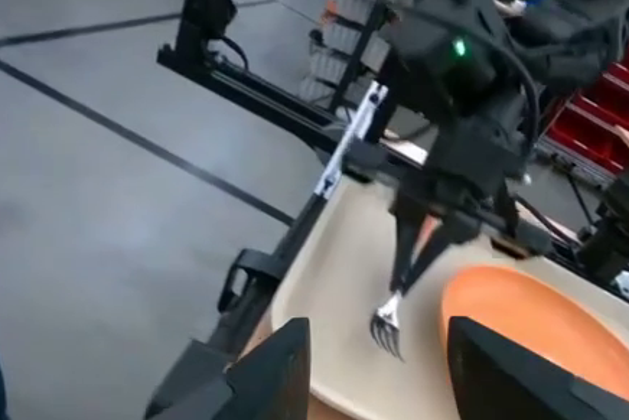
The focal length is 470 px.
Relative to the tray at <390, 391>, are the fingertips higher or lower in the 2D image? higher
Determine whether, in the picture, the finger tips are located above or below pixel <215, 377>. above
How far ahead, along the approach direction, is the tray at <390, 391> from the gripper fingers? 17.9 centimeters
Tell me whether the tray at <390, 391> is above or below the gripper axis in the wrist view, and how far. 15.2 centimeters down
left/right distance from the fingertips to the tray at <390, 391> 2.8 centimeters to the right
